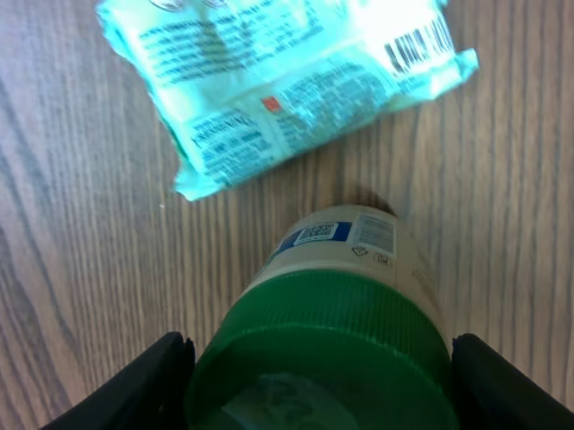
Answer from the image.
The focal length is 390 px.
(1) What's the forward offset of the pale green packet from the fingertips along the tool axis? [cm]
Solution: 7.0 centimetres.
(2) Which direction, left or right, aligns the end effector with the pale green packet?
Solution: Left.
